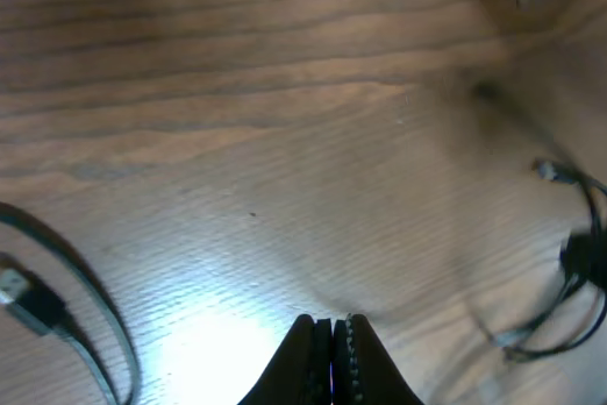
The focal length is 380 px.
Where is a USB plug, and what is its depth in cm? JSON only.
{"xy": [31, 302], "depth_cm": 17.1}
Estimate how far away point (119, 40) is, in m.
0.183
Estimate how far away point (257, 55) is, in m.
0.210
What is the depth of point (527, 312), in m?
0.317
